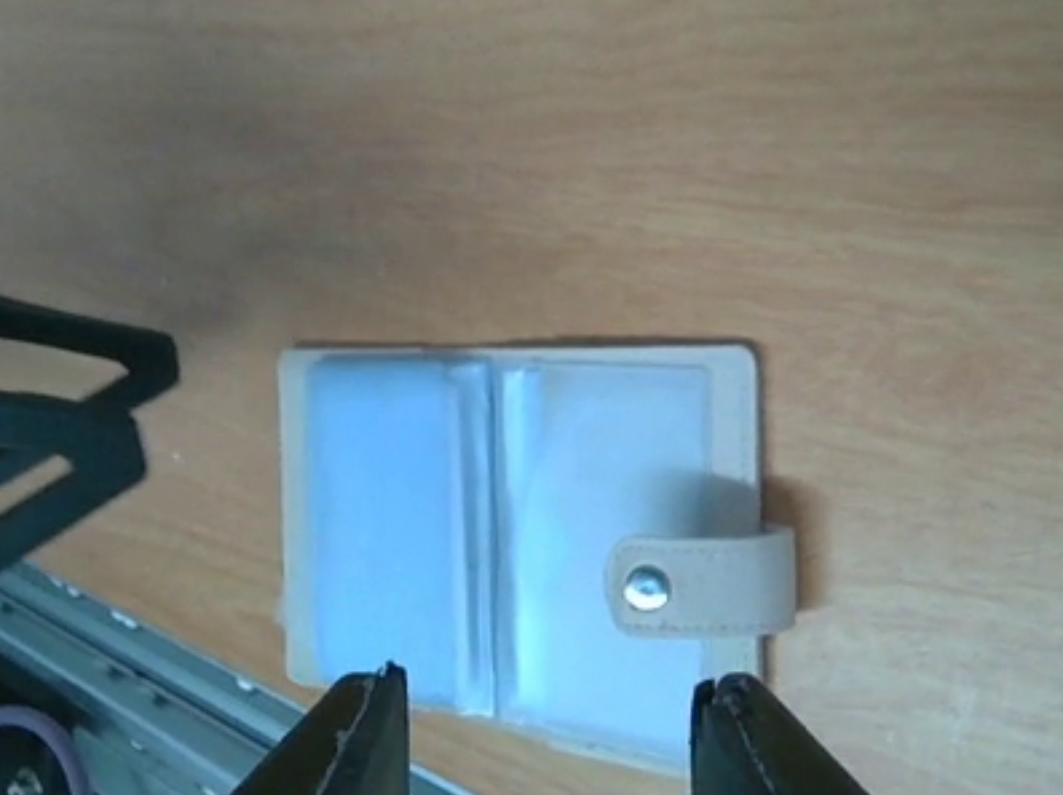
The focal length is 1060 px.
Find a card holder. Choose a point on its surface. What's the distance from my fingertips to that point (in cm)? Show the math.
Where the fingertips would meet: at (548, 726), depth ≈ 9.5 cm
Card holder: at (523, 523), depth ≈ 27.5 cm
Forward = object depth − fingertip depth = 27.5 − 9.5 = 18.0 cm
Right of the fingertips ≈ -0.5 cm
Down from the fingertips ≈ 1.0 cm
Straight-line distance = √(forward² + right² + down²) = √(18.0² + (-0.5)² + 1.0²) = 18.0 cm
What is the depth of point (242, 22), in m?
0.341
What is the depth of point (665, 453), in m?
0.252
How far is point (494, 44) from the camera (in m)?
0.282
